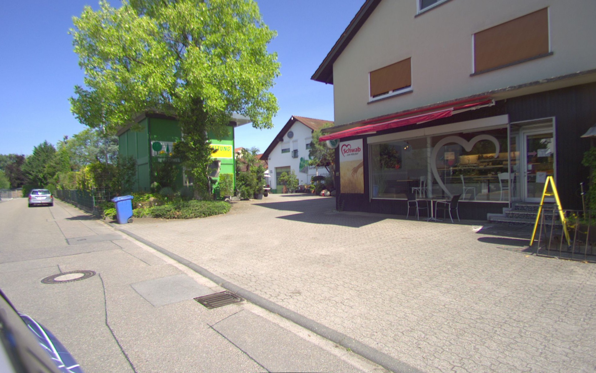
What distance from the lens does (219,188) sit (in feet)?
73.4

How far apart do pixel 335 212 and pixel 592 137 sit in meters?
7.75

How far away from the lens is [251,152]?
25.4 metres

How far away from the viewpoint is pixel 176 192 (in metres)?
16.1

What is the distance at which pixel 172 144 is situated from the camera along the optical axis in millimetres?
20294

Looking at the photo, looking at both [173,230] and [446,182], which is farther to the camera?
[446,182]

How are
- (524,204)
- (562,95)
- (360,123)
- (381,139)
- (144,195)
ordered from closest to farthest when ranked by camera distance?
(562,95) < (524,204) < (360,123) < (381,139) < (144,195)

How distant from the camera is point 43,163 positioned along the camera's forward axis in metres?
76.8

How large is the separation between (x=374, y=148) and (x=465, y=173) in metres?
3.62

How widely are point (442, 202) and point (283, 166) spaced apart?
34873 millimetres

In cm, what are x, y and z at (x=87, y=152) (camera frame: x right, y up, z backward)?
(-4290, 674, -6438)

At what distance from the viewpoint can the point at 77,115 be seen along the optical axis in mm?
12724

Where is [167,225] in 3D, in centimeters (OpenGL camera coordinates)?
(-442, -135, -1083)

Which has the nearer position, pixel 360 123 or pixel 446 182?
pixel 360 123

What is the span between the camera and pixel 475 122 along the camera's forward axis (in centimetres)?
946

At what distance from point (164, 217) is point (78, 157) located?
65733 mm

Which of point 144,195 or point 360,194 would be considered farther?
point 144,195

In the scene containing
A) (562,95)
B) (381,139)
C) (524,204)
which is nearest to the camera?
(562,95)

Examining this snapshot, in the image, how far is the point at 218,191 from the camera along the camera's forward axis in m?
22.3

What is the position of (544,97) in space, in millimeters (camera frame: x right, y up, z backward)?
(6653, 2265, -8221)

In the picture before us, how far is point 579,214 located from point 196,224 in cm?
1025

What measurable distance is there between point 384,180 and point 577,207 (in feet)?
22.0

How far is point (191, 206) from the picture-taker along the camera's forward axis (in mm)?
13860
